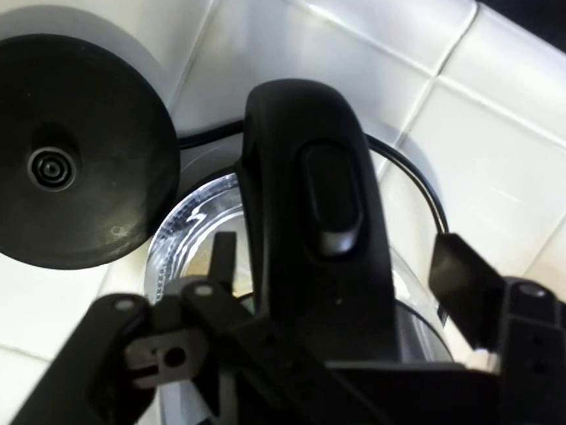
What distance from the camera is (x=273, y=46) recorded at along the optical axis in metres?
0.309

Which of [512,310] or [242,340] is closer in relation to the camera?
[242,340]

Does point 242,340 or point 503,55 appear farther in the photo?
point 503,55

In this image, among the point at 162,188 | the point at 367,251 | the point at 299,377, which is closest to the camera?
the point at 299,377

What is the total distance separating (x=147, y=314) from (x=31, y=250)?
235mm

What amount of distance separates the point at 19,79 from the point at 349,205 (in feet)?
0.726

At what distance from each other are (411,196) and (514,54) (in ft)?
0.382

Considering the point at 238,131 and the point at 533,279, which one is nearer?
the point at 238,131

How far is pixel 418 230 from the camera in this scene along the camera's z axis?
37.2 centimetres

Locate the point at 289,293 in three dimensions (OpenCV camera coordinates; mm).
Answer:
(2, 25, 147)

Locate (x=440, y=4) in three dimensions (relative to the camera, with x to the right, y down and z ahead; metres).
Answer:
(0.101, -0.134, 0.318)

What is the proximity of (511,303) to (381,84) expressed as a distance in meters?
0.236

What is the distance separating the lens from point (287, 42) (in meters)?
0.310

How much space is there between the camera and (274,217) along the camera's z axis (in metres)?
0.153

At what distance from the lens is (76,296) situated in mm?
346

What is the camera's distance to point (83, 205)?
0.298 metres

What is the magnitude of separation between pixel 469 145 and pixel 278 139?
9.18 inches

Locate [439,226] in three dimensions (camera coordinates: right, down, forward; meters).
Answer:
(0.116, 0.011, 0.368)

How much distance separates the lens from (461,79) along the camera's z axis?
33.8 centimetres

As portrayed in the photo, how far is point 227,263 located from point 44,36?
0.210 m

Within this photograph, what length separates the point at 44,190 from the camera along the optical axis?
29.0cm

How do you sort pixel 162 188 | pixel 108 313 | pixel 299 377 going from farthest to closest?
pixel 162 188 > pixel 108 313 > pixel 299 377

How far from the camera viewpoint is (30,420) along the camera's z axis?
0.257 ft
